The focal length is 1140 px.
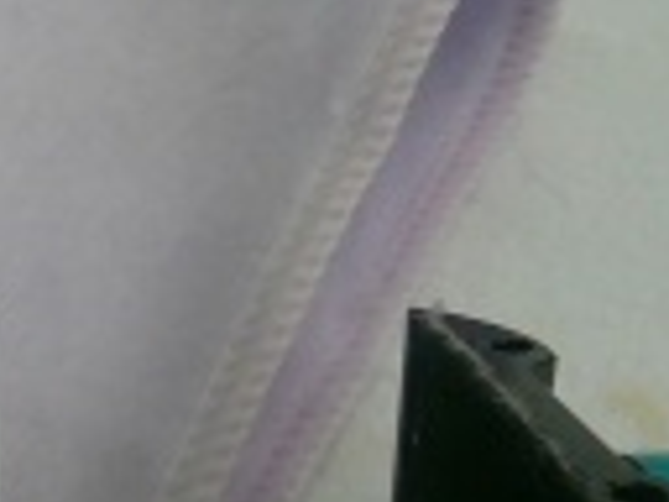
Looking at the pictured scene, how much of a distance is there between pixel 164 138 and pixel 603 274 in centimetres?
6.0

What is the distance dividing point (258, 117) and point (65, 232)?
0.030 m

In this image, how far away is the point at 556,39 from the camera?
17.8cm

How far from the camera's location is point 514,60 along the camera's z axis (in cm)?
17.4

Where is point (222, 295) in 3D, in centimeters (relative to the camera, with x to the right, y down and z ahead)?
(-1.4, 0.5, 13.6)

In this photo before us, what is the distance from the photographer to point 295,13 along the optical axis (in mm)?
166

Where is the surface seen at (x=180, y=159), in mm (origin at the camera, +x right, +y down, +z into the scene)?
(-22, -13, 158)

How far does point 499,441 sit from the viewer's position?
85 mm

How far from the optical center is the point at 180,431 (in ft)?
0.410

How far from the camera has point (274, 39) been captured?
16.5 cm

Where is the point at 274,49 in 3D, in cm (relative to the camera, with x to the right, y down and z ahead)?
(-0.9, -2.8, 16.5)

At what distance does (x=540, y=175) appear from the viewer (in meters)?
0.162

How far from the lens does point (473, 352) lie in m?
0.093

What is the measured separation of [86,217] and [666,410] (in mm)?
76

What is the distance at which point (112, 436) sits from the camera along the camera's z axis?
127 mm
